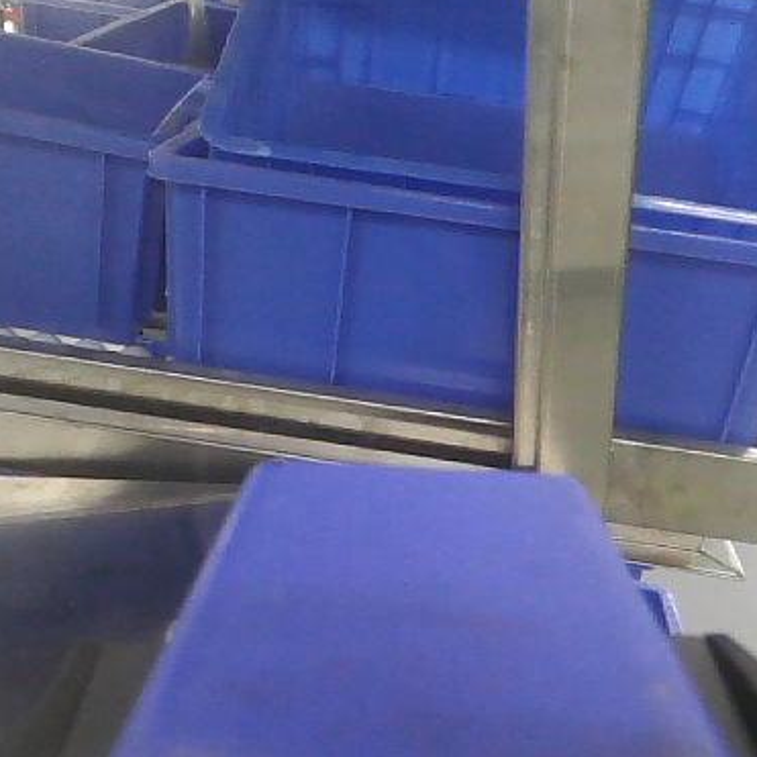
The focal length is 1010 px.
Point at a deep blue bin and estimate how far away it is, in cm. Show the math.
Position in the image: (419, 729)
Opposite edges: (135, 709), (702, 709)
Size in the image = 702 − 135 = 567 px
True size ≈ 4.2 cm
Depth = focal length × true size / size in the image = 1010 × 4.2 / 567 = 7.5 cm
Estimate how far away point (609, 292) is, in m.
0.61
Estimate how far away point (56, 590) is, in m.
0.57
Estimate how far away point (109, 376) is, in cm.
72.0
